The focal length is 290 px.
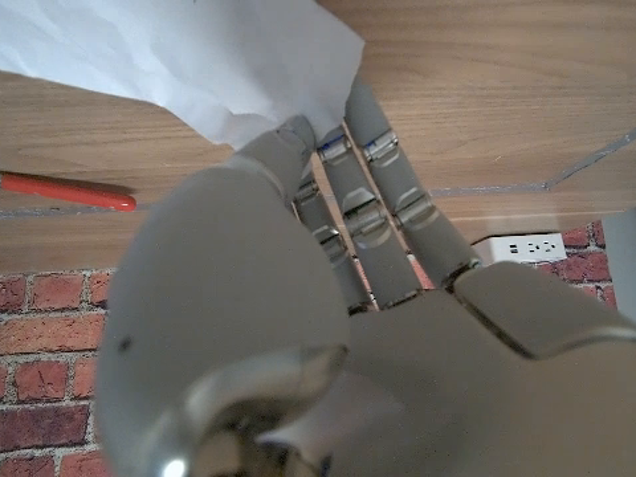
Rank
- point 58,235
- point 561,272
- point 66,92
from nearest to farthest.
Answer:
point 66,92
point 58,235
point 561,272

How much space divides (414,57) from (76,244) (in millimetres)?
468

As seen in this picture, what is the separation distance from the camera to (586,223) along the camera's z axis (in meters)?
0.511

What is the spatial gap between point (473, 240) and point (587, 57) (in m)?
0.442

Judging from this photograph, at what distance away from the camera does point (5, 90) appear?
0.534 ft

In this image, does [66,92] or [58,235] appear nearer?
[66,92]

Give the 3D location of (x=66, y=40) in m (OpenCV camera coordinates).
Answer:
(-0.112, -0.082, 0.137)

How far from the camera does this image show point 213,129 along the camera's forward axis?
0.162 metres

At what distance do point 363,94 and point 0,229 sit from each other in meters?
0.440

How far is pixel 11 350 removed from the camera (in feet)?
1.704

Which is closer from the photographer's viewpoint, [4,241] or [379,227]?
[379,227]

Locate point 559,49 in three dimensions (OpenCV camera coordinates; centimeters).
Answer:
(13.3, -9.5, 16.2)

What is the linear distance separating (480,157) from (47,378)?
721 millimetres

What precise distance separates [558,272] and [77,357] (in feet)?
3.137

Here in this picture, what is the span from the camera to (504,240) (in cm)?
53.5

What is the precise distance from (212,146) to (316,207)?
5.17 inches

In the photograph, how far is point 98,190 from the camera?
0.258 meters

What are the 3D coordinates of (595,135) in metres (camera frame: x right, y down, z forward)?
(0.234, -0.079, 0.246)

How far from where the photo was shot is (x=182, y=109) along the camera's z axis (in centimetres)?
16.2

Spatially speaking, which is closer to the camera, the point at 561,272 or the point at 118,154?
the point at 118,154

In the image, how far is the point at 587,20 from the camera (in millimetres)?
147

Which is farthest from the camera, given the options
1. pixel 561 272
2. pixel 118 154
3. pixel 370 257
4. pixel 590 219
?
pixel 561 272

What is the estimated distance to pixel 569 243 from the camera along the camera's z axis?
0.641 metres
